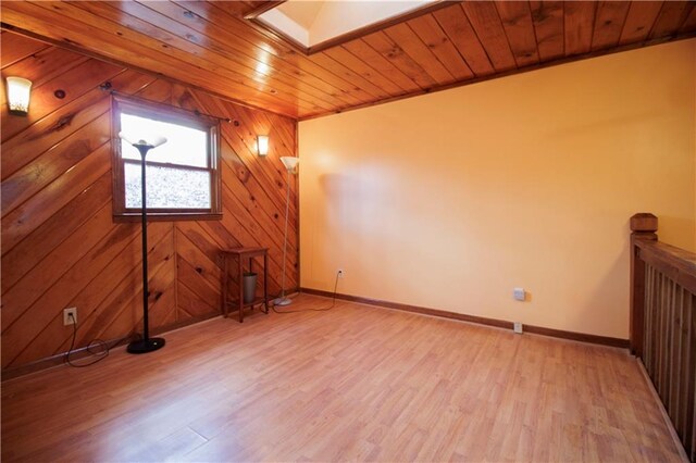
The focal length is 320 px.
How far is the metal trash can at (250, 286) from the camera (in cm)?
368.3
